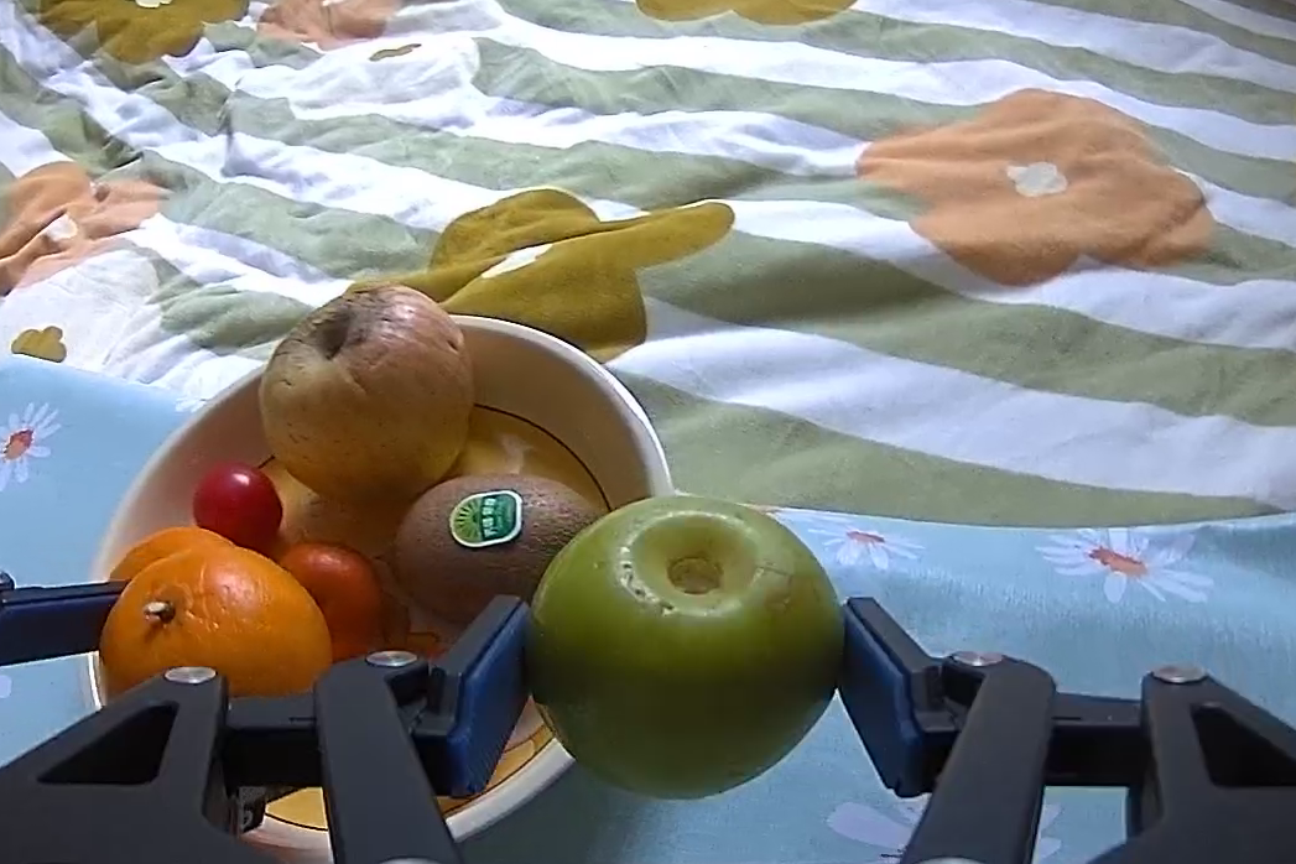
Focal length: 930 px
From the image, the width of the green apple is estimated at 44 mm.
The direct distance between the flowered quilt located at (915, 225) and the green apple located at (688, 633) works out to 571 mm.
